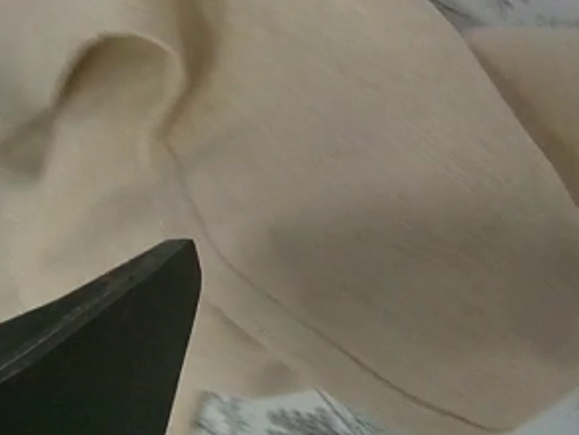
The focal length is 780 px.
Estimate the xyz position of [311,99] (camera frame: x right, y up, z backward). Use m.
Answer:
(0.006, 0.032, -0.212)

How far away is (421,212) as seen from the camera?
194 mm

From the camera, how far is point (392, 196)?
198mm

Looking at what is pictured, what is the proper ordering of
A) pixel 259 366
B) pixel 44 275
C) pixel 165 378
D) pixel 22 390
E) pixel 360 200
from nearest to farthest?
pixel 22 390
pixel 165 378
pixel 360 200
pixel 259 366
pixel 44 275

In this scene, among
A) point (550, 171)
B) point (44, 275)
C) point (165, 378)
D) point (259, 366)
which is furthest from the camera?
point (44, 275)

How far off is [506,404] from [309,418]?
0.115 metres

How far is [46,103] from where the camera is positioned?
0.286m

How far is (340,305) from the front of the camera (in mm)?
210

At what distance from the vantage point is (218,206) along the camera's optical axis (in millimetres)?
228

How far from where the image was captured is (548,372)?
0.193 meters

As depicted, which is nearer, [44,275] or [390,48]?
[390,48]

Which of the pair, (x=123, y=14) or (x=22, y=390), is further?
(x=123, y=14)

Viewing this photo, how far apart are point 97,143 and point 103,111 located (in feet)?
0.034

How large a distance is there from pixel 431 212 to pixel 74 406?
111 millimetres

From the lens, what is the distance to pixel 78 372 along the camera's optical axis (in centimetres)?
10.5

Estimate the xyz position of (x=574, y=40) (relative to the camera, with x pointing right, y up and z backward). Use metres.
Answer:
(0.073, 0.046, -0.191)

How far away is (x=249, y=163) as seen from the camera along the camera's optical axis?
0.733ft

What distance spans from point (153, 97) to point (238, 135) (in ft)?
0.128

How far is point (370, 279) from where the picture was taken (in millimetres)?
205

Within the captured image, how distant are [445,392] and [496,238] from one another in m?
0.045

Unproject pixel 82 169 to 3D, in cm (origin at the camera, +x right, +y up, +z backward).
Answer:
(-6.7, 1.6, -26.6)

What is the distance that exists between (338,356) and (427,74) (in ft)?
0.260

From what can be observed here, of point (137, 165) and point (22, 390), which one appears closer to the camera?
point (22, 390)
